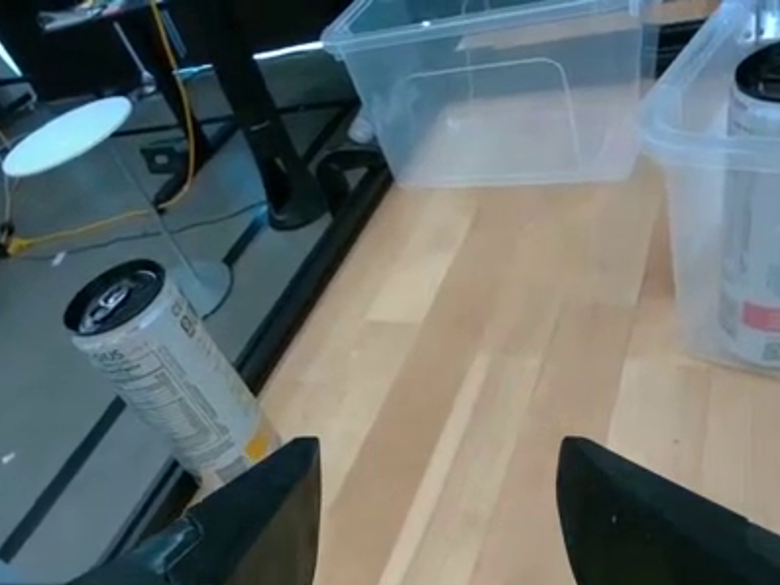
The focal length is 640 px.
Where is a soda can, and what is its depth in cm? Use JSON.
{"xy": [134, 324], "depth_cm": 29.3}
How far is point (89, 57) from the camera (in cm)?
358.7
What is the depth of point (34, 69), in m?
3.778
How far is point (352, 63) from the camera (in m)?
0.499
